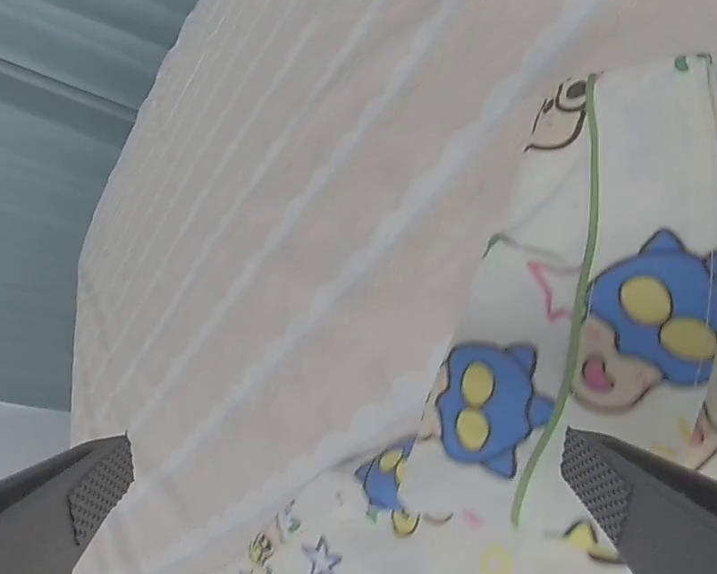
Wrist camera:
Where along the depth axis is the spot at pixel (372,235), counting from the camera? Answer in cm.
24.5
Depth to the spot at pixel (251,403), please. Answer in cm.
30.4
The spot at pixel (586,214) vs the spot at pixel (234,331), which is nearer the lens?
spot at pixel (586,214)
